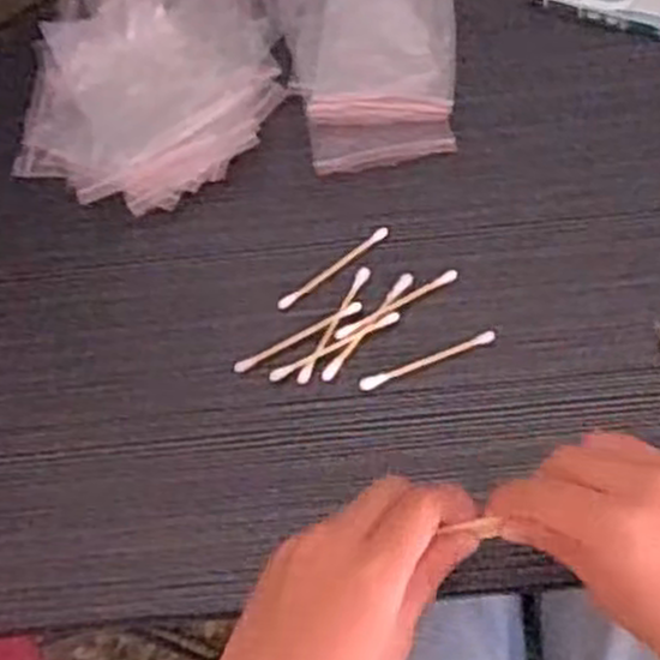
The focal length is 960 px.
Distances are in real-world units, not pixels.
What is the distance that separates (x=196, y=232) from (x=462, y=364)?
167mm

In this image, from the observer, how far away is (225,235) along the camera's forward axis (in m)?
0.528

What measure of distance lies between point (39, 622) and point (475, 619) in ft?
0.650

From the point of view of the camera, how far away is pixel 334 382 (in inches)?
18.81

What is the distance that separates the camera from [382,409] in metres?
0.469

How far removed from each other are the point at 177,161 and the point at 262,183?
0.048m

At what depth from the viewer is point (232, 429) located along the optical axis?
18.70 inches

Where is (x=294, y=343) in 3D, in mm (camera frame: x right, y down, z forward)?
(-16, 6, 490)

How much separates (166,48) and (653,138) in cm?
28.8

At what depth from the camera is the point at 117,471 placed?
18.67 inches

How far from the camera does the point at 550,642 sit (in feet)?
1.584

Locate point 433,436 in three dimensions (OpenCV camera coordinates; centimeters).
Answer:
(5.1, 5.1, 46.1)

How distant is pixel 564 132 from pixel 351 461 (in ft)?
0.717

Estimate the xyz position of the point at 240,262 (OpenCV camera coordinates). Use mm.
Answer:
(-46, -37, 519)

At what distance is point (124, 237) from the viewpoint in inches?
21.01

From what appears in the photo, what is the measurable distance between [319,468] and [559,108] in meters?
0.243

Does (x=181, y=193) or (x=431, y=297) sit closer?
(x=431, y=297)

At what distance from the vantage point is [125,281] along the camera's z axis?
52.5 cm

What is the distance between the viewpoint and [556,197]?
0.505 meters
